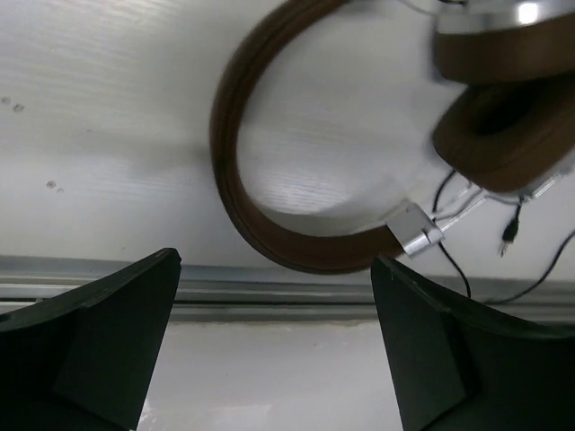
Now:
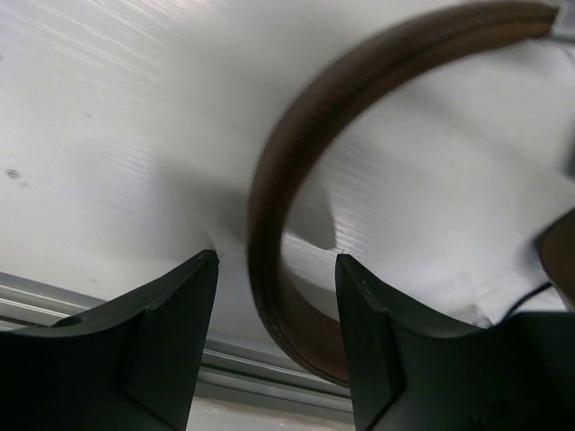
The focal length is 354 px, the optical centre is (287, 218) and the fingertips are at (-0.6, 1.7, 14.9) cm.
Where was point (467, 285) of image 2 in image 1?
[395, 184]
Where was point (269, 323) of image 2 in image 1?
[258, 247]
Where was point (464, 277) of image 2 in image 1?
[391, 179]
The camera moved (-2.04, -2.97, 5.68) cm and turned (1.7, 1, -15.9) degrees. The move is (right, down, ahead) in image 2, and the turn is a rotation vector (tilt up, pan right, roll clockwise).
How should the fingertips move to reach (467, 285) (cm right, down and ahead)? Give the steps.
Same point in image 1: (395, 184)
Lens distortion: small
Without the rotation = (395, 184) rotated by (-1.7, -1, 15.9) degrees = (392, 224)
Shift in x = 392 − 467 = -75 px
Pixels from centre = 392 − 287 = 105 px
Depth = (focal length × move right − pixels from centre × move ahead) ÷ shift = (354 × (-2.04) − 105 × 5.68) ÷ (-75) = (-722.16 − 596.4) ÷ (-75) = -1318.56 ÷ (-75) = 17.6 cm
Right of the camera = (x − centre x) × depth ÷ focal length = (467 − 287) × 17.6 ÷ 354 = 8.9 cm
Down from the camera = (y − centre y) × depth ÷ focal length = (285 − 218) × 17.6 ÷ 354 = 3.3 cm
From the fingertips = (right, down, depth) − fingertips = (8.9, 3.3, 17.6) − (-0.6, 1.7, 14.9) = (9.5, 1.6, 2.7) cm
Would the fingertips close on that exact spot? no
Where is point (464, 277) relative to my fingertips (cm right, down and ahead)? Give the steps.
Same point in image 1: (391, 179)
Lens distortion: small
Without the rotation = (391, 179) rotated by (-1.7, -1, 15.9) degrees = (389, 219)
Shift in x = 389 − 464 = -75 px
Pixels from centre = 389 − 287 = 102 px
Depth = (focal length × move right − pixels from centre × move ahead) ÷ shift = (354 × (-2.04) − 102 × 5.68) ÷ (-75) = (-722.16 − 579.36) ÷ (-75) = -1301.52 ÷ (-75) = 17.4 cm
Right of the camera = (x − centre x) × depth ÷ focal length = (464 − 287) × 17.4 ÷ 354 = 8.7 cm
Down from the camera = (y − centre y) × depth ÷ focal length = (277 − 218) × 17.4 ÷ 354 = 2.9 cm
From the fingertips = (right, down, depth) − fingertips = (8.7, 2.9, 17.4) − (-0.6, 1.7, 14.9) = (9.3, 1.2, 2.5) cm
Would the fingertips close on that exact spot? no
